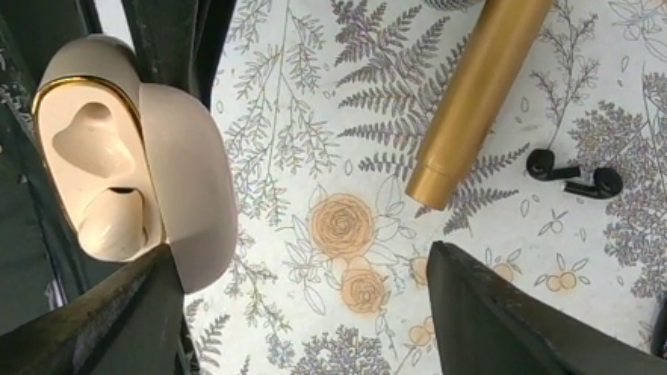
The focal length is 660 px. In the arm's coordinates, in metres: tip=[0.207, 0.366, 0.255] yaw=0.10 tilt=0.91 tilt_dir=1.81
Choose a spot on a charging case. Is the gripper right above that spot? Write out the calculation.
Charging case: pixel (130, 139)
Where the gripper would land: (383, 217)
Offset right in the image ~ -0.035 m
Offset up in the image ~ 0.027 m
Image right, in the arm's axes = (cos(yaw), sin(yaw)) = (cos(0.10), sin(0.10)) = (0.995, 0.100)
Image up, in the arm's axes = (-sin(yaw), cos(yaw)) = (-0.100, 0.995)
Move = offset right * image right + offset up * image up = -0.035 * (0.995, 0.100) + 0.027 * (-0.100, 0.995) = (-0.038, 0.023) m
New position = tip + move = (0.207, 0.366) + (-0.038, 0.023) = (0.169, 0.389) m
Length of the move = sqrt((-0.038)**2 + 0.023**2) = 0.044 m
Lined up (within 0.02 m)? 0.044 >= 0.02, so no
